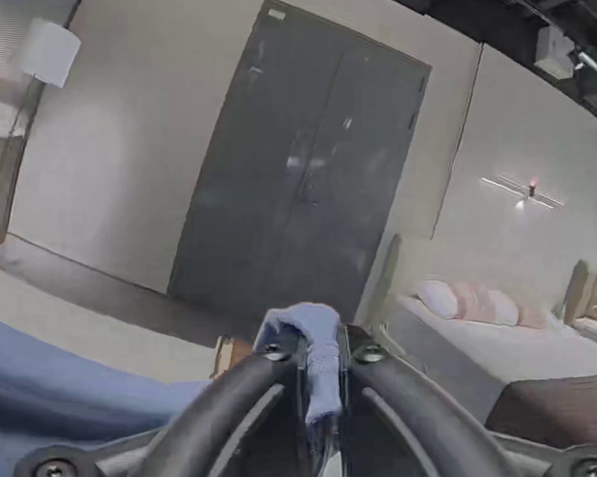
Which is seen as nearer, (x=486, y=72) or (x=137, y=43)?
(x=137, y=43)

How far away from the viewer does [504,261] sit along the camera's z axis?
9.905ft

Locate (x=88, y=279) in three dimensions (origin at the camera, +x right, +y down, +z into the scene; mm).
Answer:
(-1486, 343, 2347)

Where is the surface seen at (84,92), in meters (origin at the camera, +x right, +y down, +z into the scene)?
(-1.592, -0.985, 2.233)

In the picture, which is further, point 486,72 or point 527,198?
point 527,198

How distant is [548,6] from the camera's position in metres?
2.403

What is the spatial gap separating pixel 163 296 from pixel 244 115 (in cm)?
146.9

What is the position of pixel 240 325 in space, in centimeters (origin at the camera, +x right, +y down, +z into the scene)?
(-43.0, 64.7, 265.8)

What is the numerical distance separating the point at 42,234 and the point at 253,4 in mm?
2368

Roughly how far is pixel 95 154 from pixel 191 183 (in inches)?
29.52

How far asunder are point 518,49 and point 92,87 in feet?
12.486

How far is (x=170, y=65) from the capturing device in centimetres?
232.2

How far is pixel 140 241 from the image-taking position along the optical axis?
251.2cm

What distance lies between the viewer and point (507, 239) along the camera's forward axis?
10.138ft

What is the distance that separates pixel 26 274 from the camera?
1983 millimetres

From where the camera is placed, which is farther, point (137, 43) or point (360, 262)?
point (360, 262)

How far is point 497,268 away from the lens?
2953mm

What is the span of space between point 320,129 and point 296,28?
0.811 metres

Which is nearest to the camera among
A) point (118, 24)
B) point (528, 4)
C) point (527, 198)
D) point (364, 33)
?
point (528, 4)

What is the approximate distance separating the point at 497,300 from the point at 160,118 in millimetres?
2854

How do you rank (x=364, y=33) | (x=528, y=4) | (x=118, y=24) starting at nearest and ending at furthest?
(x=528, y=4) < (x=118, y=24) < (x=364, y=33)

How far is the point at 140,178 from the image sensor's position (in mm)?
2432

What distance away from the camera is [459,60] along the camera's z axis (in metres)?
2.693
